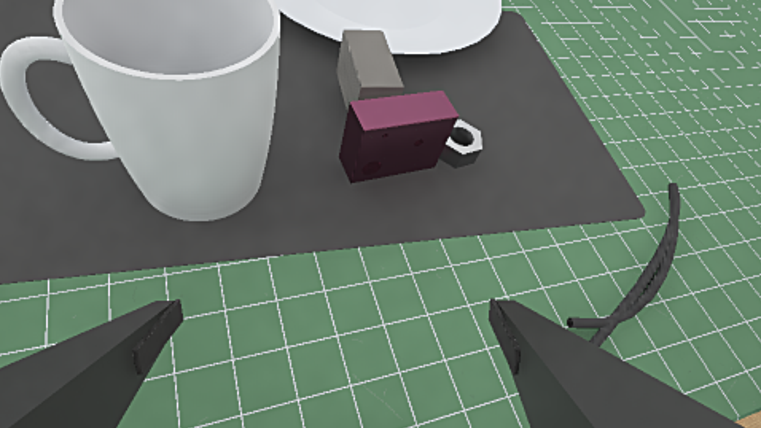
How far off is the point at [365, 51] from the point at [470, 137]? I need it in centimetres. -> 10
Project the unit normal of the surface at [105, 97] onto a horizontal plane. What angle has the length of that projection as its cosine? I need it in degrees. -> 2
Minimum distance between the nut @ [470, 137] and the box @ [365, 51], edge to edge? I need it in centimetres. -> 4
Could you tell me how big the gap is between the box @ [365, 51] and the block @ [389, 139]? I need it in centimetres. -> 2
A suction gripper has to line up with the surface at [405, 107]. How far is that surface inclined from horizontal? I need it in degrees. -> 0
